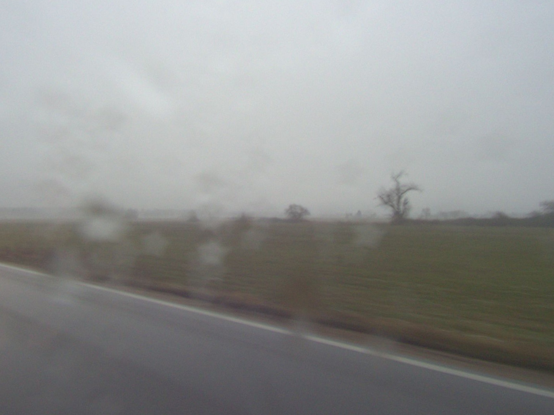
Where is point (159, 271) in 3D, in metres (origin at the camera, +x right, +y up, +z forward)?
(-5.74, -3.03, 18.43)

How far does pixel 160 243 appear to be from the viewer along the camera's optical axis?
3776 cm

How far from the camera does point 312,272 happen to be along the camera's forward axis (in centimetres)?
1844

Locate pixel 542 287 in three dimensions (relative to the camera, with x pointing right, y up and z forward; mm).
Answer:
(9817, -2888, 15635)

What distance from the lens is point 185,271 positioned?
18137 mm

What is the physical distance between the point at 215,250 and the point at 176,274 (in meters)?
12.2

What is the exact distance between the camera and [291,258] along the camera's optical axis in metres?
24.4

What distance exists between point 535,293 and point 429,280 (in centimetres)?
343

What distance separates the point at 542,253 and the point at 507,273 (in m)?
12.9

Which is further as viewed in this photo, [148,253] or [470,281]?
[148,253]

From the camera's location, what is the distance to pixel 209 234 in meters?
54.7

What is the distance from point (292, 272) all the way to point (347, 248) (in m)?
16.0

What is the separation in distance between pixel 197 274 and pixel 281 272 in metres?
3.92

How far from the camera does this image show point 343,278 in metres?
17.1

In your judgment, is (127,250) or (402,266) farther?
(127,250)

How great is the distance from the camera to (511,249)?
108ft

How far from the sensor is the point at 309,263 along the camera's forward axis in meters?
22.3

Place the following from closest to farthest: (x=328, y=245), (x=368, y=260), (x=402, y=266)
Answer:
(x=402, y=266), (x=368, y=260), (x=328, y=245)

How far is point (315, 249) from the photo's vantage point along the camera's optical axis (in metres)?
31.9

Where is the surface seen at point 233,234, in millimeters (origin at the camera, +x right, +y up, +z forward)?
(-6286, -3763, 54603)

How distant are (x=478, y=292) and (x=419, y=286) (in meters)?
1.92

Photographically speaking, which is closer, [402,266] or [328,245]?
[402,266]

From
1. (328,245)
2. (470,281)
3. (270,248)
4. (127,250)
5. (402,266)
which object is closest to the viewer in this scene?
(470,281)
